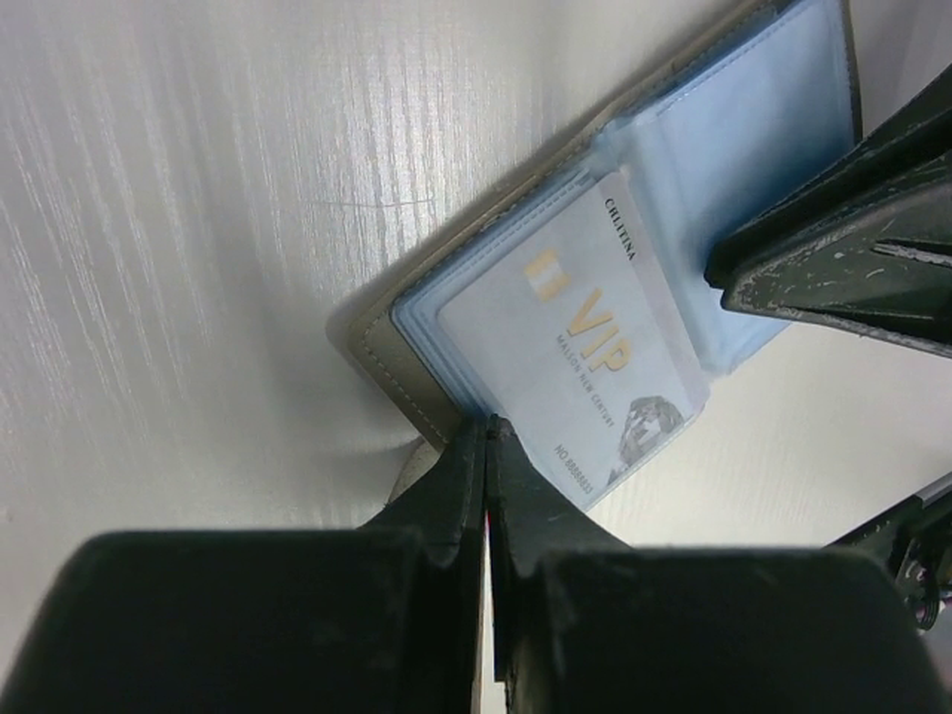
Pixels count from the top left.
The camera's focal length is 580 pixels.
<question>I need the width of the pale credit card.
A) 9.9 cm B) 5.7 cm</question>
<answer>B)</answer>
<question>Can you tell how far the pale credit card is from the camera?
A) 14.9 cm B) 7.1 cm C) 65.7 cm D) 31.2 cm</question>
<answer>A)</answer>
